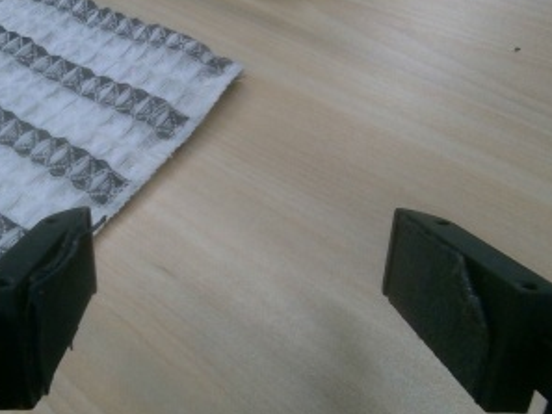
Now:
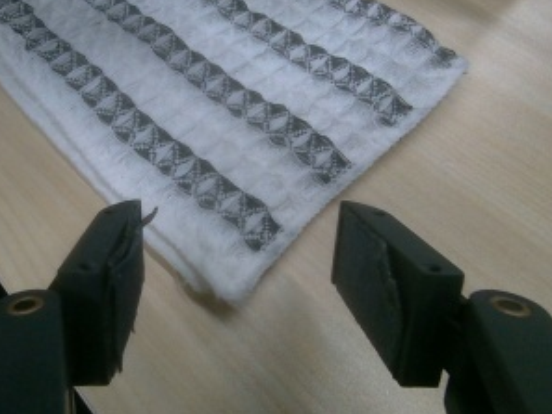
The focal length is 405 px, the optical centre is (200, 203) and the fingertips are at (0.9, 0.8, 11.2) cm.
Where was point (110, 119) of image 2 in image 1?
out of view
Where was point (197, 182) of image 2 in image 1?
out of view
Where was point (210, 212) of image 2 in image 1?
out of view
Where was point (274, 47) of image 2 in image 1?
[66, 85]
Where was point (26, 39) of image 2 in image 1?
out of view
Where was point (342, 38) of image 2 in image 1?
[127, 65]
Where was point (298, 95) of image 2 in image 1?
[84, 126]
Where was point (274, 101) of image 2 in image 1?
[59, 135]
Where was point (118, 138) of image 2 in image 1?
out of view
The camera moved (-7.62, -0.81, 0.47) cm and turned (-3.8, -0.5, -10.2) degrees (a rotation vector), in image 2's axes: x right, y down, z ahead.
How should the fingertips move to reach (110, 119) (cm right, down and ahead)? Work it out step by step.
In image 1: out of view, so can't triangulate
Estimated depth ≈ 15.0 cm
Right of the camera = (x - centre x) · depth / focal length = (110 - 200) · 15.0 / 405 = -3.3 cm
Down from the camera = (y - centre y) · depth / focal length = (119 - 203) · 15.0 / 405 = -3.1 cm
From the fingertips = (right, down, depth) - fingertips = (-3.3, -3.1, 15.0) - (0.9, 0.8, 11.2) = (-4.2, -3.9, 3.8) cm
Between the fingers? no
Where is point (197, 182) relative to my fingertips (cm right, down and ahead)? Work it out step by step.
In image 1: out of view, so can't triangulate
Estimated depth ≈ 13.9 cm
Right of the camera = (x - centre x) · depth / focal length = (197 - 200) · 13.9 / 405 = -0.1 cm
Down from the camera = (y - centre y) · depth / focal length = (182 - 203) · 13.9 / 405 = -0.7 cm
From the fingertips = (right, down, depth) - fingertips = (-0.1, -0.7, 13.9) - (0.9, 0.8, 11.2) = (-1.0, -1.5, 2.7) cm
Between the fingers? no
